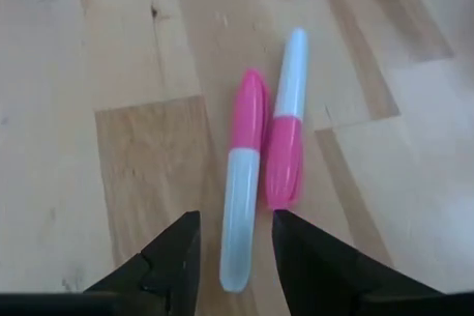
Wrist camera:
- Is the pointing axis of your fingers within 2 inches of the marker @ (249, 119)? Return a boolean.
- True
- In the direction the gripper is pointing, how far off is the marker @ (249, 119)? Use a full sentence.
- The fingertips would come level with the marker @ (249, 119) after a forward move of 3.5 centimeters.
